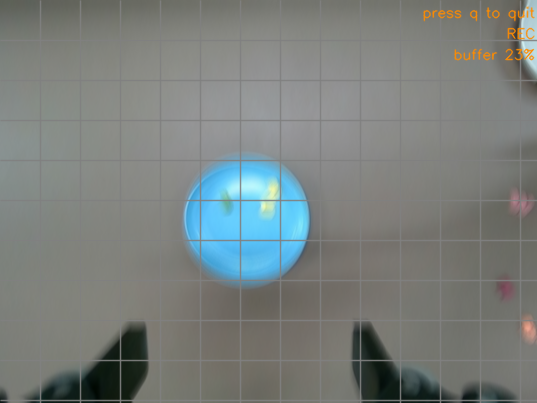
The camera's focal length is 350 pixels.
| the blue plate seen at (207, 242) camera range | 56.6 centimeters |
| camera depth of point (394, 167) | 56.0 centimeters |
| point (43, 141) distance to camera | 57.5 centimeters |
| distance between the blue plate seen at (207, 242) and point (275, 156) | 17.7 centimeters |
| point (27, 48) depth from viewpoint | 56.3 centimeters |
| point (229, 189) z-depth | 56.5 centimeters |
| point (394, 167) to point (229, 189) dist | 26.8 centimeters |
